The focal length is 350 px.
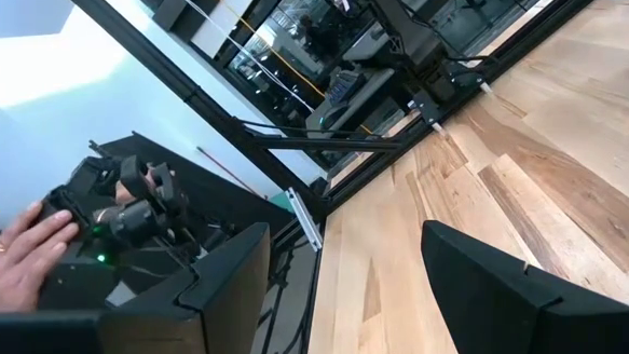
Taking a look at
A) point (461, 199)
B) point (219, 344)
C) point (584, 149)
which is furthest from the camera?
point (461, 199)

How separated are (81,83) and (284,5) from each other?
1.95 meters

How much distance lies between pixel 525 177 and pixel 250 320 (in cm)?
40.3

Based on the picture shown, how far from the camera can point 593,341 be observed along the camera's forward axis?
1.89 inches

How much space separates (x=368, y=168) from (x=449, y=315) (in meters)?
0.68

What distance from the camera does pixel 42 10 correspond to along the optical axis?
2.87 metres

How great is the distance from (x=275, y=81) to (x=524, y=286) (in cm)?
362.5

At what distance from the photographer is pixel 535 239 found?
0.33 meters

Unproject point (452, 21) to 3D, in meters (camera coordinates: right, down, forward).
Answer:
(1.494, -1.686, 3.716)

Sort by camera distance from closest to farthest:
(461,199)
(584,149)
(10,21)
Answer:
(584,149), (461,199), (10,21)

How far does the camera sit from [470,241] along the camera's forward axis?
0.09 meters

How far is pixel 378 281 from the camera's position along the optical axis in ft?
1.55

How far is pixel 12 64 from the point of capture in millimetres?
2824

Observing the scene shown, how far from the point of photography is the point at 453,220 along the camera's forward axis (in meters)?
0.44

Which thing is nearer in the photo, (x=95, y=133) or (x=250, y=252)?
(x=250, y=252)

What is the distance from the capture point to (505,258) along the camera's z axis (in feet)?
0.25

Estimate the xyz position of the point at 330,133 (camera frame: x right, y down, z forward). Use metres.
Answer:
(0.052, -0.138, 1.099)

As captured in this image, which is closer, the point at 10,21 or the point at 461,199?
the point at 461,199

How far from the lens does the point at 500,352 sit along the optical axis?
0.07 m

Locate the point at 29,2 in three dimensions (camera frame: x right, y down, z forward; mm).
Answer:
(-2250, -1376, 2737)

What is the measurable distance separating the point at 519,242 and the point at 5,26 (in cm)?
374.3

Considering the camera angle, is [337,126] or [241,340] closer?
[241,340]

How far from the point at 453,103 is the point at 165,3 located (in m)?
3.42
